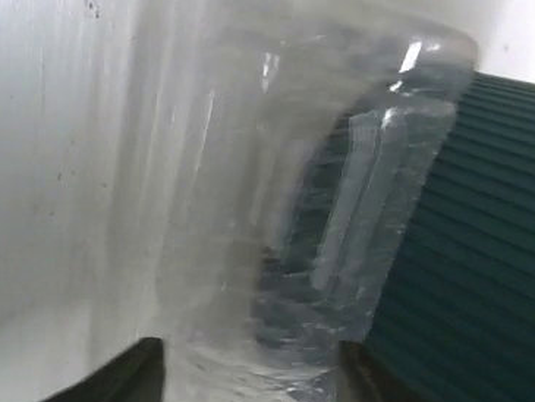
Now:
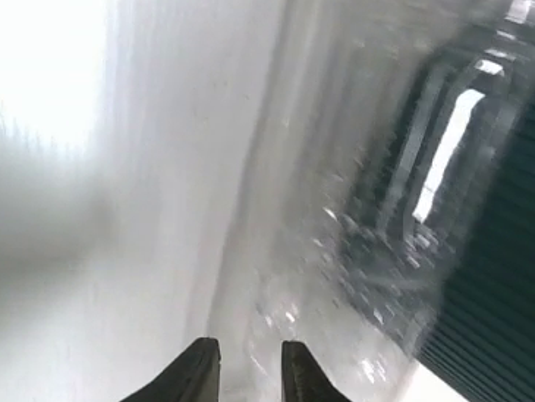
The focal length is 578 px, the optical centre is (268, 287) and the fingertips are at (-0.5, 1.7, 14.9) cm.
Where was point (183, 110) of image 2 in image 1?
[20, 208]
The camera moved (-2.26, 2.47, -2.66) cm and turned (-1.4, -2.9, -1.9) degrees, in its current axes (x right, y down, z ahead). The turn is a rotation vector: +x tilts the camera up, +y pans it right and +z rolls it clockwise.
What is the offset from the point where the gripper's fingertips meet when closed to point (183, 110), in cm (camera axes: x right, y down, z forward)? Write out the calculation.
Same point in image 1: (20, 208)
Lens distortion: small
Without the rotation = (20, 208) rotated by (1.4, 2.9, 1.9) degrees = (56, 188)
Shift in x = 56 - 183 = -127 px
Pixels from centre = 56 - 268 = -212 px
Depth = (focal length × move right - pixels from centre × move ahead) / shift = (578 × (-2.26) - (-212) × (-2.66)) / (-127) = (-1306.28 - 563.92) / (-127) = -1870.2 / (-127) = 14.7 cm
Right of the camera = (x - centre x) × depth / focal length = (183 - 268) × 14.7 / 578 = -2.2 cm
Down from the camera = (y - centre y) × depth / focal length = (110 - 287) × 14.7 / 578 = -4.5 cm
From the fingertips = (right, down, depth) - fingertips = (-2.2, -4.5, 14.7) - (-0.5, 1.7, 14.9) = (-1.7, -6.2, -0.2) cm
Is that point where the fingertips would close? no
